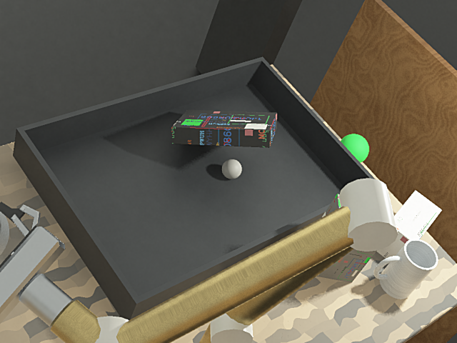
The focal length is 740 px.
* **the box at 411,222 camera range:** 146cm.
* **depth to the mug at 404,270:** 138cm.
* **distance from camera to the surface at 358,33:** 190cm.
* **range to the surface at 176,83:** 152cm.
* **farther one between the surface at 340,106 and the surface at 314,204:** The surface at 340,106.
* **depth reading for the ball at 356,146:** 159cm.
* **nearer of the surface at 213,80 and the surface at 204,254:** The surface at 204,254.
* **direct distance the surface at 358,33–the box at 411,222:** 64cm.
